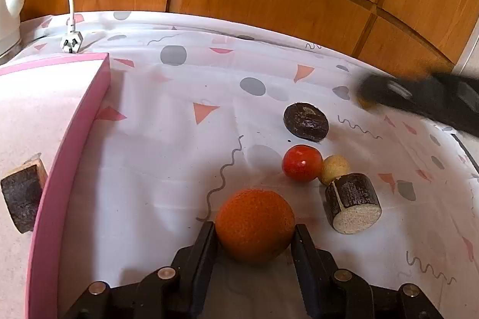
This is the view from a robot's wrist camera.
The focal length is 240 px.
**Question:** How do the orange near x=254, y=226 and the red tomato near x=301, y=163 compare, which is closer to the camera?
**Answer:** Closer: the orange

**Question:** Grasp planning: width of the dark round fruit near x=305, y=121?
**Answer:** My estimate is 4.5 centimetres.

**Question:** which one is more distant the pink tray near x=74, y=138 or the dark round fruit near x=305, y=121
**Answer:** My answer is the dark round fruit.

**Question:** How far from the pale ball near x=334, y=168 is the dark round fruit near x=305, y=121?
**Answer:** roughly 5.8 centimetres

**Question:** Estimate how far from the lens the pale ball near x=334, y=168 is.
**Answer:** Approximately 16.6 centimetres.

